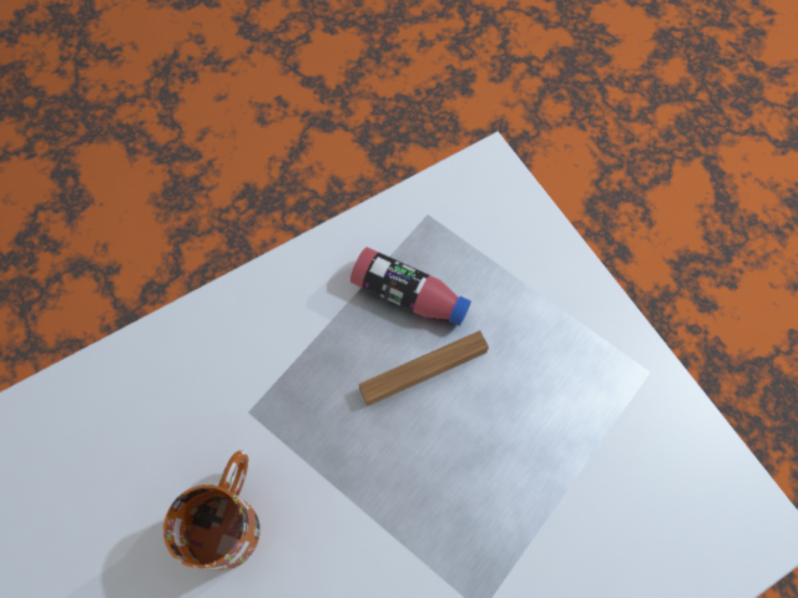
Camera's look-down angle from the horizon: 68°
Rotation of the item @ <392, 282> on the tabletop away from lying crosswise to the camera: 26°
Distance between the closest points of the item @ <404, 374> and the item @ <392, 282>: 1.4cm
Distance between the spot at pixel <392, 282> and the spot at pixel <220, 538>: 30.8cm
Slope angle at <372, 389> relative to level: 1°
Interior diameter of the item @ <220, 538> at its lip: 6.5cm
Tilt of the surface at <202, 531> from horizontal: 0°
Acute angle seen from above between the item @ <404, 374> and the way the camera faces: 64°
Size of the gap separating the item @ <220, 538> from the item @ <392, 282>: 21.3cm
